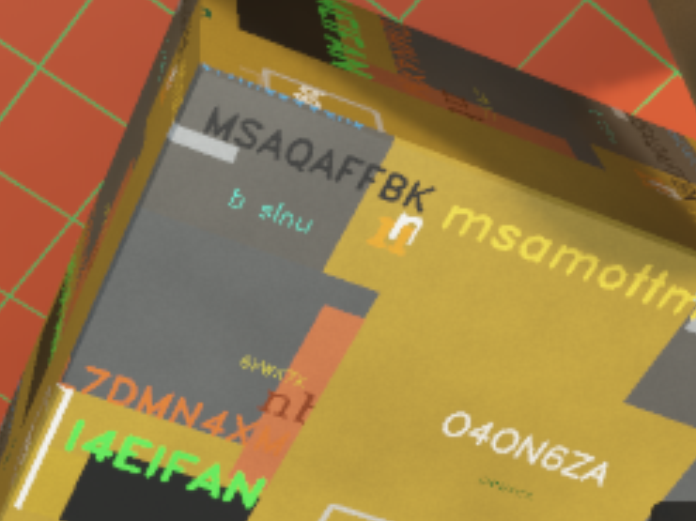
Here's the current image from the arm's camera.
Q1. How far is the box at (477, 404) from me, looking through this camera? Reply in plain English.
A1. The z-distance from the camera to the box at (477, 404) is 21.6 cm.

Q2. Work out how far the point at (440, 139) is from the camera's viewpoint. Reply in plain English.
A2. Looking through the camera, the point at (440, 139) is about 19.4 cm away.

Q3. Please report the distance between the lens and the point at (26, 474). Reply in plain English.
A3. The z-distance from the camera to the point at (26, 474) is 21.6 cm.

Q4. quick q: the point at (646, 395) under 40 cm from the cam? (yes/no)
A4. Yes.

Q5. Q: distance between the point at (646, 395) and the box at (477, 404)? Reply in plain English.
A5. As the crow flies, the point at (646, 395) to the box at (477, 404) is 2.9 cm.

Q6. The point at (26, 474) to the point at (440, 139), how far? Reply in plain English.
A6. Straight-line distance, the point at (26, 474) to the point at (440, 139): 9.8 cm.

